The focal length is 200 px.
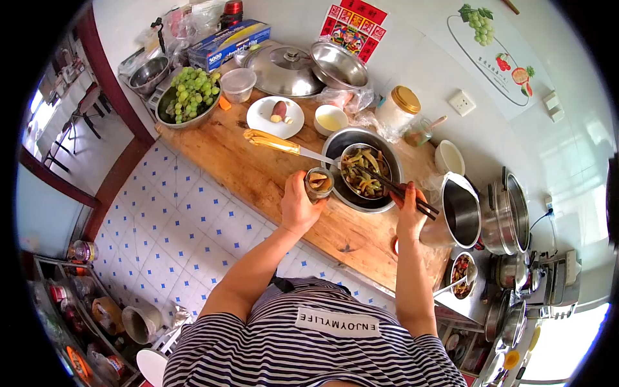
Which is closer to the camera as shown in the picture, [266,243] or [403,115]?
[266,243]

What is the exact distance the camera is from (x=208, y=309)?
0.797 feet

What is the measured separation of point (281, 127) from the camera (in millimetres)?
557

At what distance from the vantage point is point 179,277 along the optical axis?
1.065m

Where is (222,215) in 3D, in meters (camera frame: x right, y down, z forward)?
(-0.672, 0.097, 1.259)

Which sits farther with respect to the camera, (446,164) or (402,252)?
(446,164)

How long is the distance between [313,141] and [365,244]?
344mm

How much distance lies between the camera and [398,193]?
0.424 metres

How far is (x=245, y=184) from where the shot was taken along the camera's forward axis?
497 mm

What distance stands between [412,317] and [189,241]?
138.1 cm

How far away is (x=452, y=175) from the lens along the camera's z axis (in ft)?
1.699

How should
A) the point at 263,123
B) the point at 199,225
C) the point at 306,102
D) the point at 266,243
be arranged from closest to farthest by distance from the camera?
the point at 266,243 < the point at 263,123 < the point at 306,102 < the point at 199,225

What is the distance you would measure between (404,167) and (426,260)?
351mm

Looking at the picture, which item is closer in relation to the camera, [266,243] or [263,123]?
[266,243]

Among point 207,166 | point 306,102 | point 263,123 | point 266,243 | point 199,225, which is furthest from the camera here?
point 199,225

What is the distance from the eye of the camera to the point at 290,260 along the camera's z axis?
51.02 inches

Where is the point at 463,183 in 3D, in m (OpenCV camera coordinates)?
(0.476, -0.060, 0.527)

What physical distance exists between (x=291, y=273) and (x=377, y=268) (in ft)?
2.768

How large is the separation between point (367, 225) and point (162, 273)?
1.443m

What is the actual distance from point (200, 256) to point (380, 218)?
1.202 metres

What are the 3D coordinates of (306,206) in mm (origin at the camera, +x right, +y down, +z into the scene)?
(-27, 9, 404)

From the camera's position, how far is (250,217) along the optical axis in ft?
4.328

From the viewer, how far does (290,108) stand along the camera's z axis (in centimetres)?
58.3
